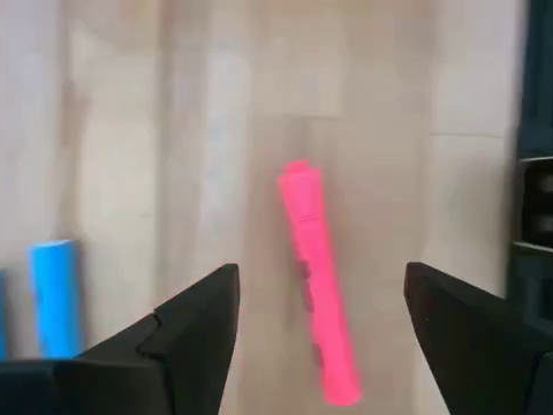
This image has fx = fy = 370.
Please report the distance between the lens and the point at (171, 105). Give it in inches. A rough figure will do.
I'd say 7 in.

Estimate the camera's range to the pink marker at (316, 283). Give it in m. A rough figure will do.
About 0.19 m.

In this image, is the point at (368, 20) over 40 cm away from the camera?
no

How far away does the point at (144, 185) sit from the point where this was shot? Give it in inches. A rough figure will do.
Roughly 8 in from the viewpoint.

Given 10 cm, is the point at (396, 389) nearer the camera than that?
no

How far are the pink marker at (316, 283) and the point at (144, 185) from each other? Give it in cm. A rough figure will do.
Around 10 cm, point to point.

